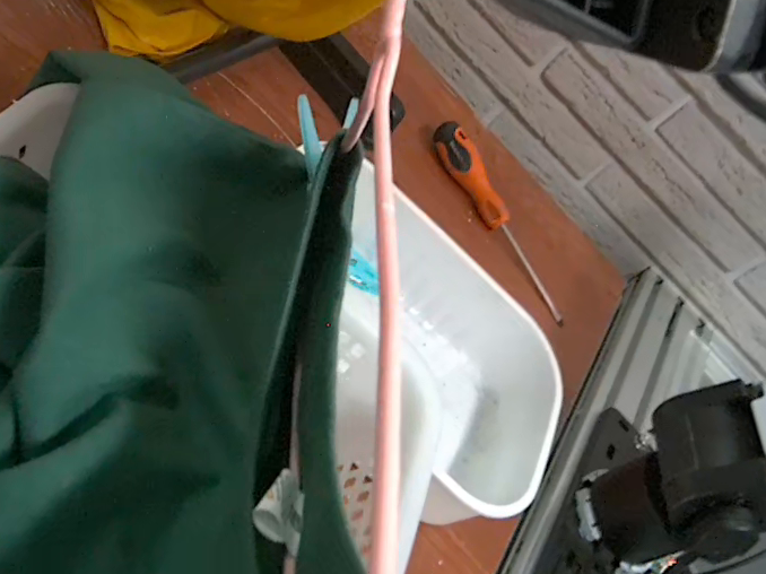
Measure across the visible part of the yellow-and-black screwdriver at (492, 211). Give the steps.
Real size ≈ 19.9 cm
Edges: (440, 124), (561, 325)
Apparent size = √((561 − 440)² + (325 − 124)²) = 235 px
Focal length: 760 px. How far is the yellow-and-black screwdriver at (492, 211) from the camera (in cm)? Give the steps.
Depth = focal length × real size ÷ apparent size = 760 × 19.9 ÷ 235 = 64.4 cm
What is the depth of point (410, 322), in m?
0.58
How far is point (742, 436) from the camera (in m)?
0.46
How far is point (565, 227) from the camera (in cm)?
75.7
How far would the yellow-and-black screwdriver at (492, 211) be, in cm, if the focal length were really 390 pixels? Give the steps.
Depth = focal length × real size ÷ apparent size = 390 × 19.9 ÷ 235 = 33.0 cm
